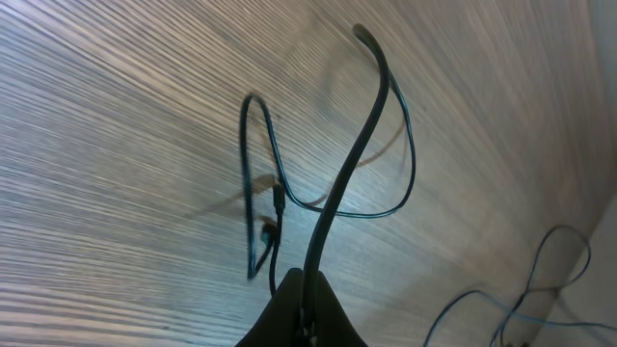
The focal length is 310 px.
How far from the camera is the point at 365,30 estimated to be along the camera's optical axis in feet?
0.76

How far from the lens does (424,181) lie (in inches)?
12.89

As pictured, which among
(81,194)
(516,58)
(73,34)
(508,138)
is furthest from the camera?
(508,138)

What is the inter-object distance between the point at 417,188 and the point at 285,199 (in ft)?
0.51

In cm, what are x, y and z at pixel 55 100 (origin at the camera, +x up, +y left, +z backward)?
(3.5, 12.1, -14.8)

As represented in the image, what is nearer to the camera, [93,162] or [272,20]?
[93,162]

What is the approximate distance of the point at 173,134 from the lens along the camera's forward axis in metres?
0.18

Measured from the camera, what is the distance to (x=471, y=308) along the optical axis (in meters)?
0.50

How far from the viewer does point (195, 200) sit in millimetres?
199

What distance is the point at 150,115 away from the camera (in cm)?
17.2

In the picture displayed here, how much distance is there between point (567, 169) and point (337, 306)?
660 millimetres

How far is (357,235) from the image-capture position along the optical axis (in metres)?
0.29

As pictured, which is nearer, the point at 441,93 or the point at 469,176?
the point at 441,93

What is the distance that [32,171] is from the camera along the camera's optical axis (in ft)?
0.49

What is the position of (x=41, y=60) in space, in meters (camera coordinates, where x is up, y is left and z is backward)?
(0.052, 0.122, -0.141)

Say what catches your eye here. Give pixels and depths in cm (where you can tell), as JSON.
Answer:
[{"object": "looped cable", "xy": [362, 215]}, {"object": "small plug", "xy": [278, 200], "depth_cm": 23.4}]

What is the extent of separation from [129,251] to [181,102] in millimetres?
94

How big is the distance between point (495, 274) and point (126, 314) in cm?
52.9
